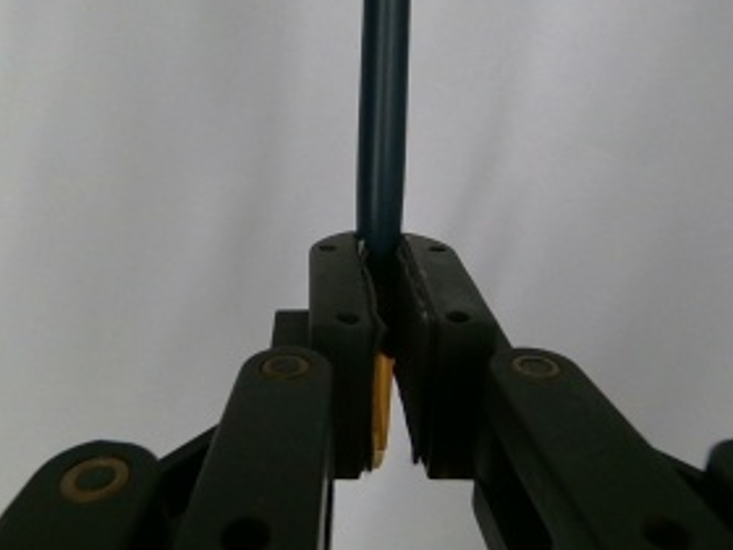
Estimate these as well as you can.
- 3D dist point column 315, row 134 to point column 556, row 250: 8.0 centimeters
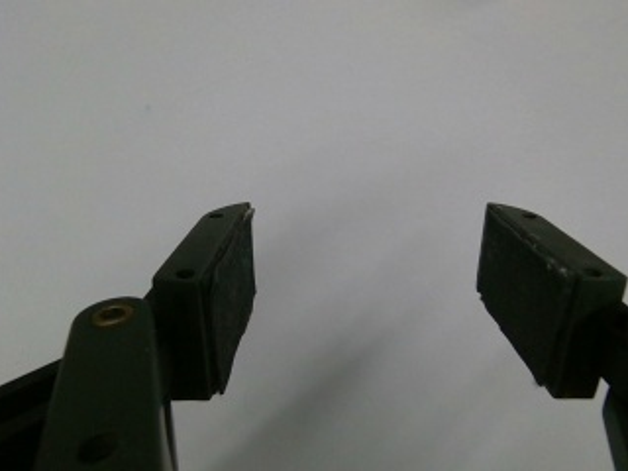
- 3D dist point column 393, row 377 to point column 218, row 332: 7.6 centimeters
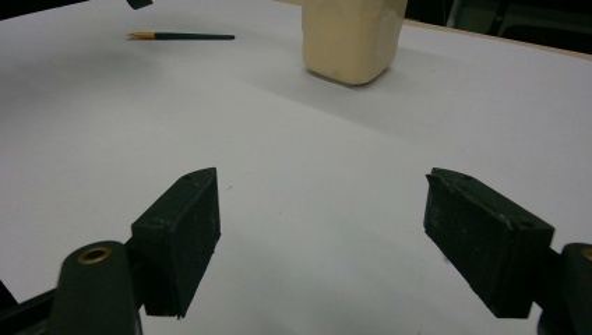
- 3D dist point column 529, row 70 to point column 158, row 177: 40.3 centimeters
